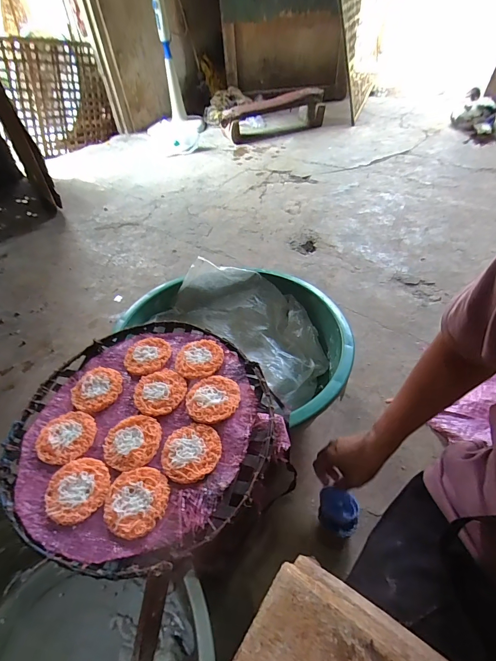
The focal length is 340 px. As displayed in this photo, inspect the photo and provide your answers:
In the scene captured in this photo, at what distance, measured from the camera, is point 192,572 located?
0.381m

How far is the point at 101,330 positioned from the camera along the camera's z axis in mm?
955

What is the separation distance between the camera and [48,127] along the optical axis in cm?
200.2

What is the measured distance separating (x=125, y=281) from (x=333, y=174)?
1.111m

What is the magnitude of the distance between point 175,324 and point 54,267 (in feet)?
2.745

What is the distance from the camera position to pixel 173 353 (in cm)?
58.2

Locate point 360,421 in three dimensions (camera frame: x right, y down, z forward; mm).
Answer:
(236, 192, 718)

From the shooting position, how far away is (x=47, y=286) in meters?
1.115

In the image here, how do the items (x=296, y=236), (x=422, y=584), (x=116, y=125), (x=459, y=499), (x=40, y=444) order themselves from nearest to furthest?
(x=422, y=584) < (x=459, y=499) < (x=40, y=444) < (x=296, y=236) < (x=116, y=125)

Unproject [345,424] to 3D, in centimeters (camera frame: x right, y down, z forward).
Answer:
(20.4, 20.0, 71.7)

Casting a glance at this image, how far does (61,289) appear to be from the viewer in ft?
3.591

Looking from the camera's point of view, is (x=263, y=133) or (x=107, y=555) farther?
(x=263, y=133)

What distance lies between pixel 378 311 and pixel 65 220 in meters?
1.341

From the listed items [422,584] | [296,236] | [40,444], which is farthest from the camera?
[296,236]

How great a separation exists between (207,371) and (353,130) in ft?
6.685

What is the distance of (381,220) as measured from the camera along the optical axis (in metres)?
1.294

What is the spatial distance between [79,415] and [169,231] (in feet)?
3.218

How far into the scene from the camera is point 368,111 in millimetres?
2255

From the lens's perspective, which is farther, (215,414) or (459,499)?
(215,414)

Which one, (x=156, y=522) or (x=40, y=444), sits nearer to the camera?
(x=156, y=522)

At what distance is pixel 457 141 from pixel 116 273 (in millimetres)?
1800

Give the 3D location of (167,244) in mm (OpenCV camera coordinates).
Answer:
(-310, -328, 1285)

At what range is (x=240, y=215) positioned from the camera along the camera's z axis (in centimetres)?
140.5
